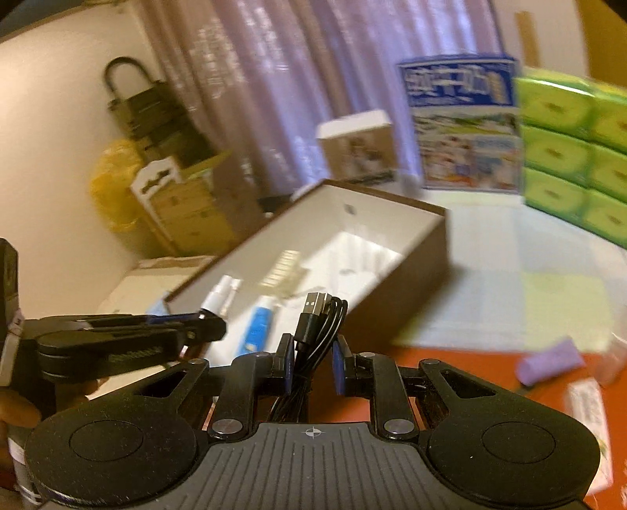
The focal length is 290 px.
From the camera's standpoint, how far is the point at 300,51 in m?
1.16

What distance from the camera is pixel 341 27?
3.265ft

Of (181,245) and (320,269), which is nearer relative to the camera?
(320,269)

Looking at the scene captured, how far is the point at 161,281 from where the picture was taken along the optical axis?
1.25m

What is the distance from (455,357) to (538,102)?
0.40m

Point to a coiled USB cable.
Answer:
(314, 334)

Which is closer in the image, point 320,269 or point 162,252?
point 320,269

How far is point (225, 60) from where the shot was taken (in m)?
1.28

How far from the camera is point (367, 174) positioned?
20.46 inches

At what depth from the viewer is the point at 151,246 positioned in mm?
1473

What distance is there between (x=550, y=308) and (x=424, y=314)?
186 millimetres

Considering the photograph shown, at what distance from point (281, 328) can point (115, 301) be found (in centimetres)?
132.1

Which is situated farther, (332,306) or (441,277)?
(441,277)

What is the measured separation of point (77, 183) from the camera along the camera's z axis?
1.12m

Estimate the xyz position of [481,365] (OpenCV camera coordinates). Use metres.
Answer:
(0.196, 0.112, 0.292)

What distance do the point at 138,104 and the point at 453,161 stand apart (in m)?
1.78

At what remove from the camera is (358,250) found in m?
0.51

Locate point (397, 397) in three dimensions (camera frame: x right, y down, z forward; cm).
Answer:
(2.2, 3.3, 6.9)
